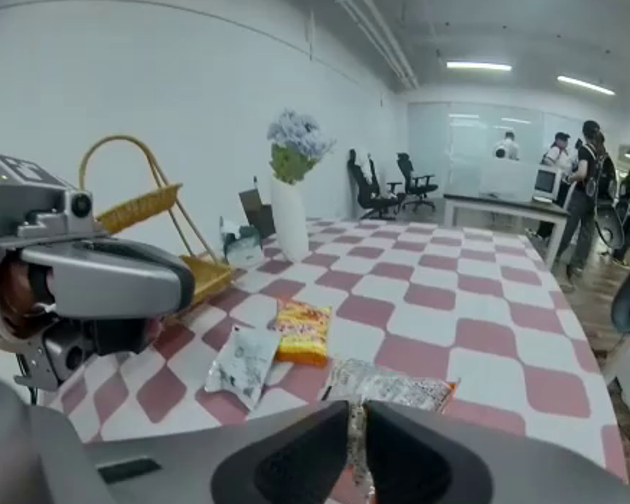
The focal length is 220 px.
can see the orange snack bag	Yes
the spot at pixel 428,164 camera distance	4.026 m
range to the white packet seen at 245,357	0.251 m
